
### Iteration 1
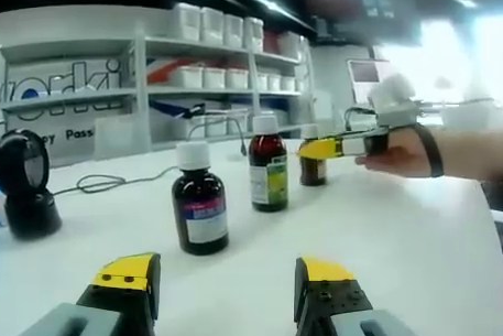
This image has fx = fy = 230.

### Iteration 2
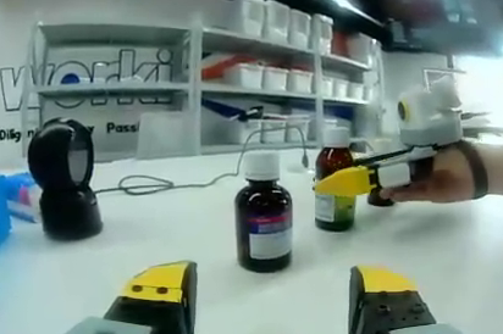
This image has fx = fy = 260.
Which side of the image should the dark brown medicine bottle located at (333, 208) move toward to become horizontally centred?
Left
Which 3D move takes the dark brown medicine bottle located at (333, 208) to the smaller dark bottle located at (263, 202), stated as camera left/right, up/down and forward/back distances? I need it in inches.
3.3 inches to the left, 0.8 inches up, 3.1 inches back
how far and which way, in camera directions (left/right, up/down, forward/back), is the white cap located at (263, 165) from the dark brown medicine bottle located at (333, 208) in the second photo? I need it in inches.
3.3 inches to the left, 2.0 inches up, 2.8 inches back
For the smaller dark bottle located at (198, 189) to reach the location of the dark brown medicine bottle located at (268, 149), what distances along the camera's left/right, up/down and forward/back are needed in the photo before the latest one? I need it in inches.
3.1 inches to the right, 1.6 inches up, 2.9 inches forward
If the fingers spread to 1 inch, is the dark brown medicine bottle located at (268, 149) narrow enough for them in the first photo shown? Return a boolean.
False
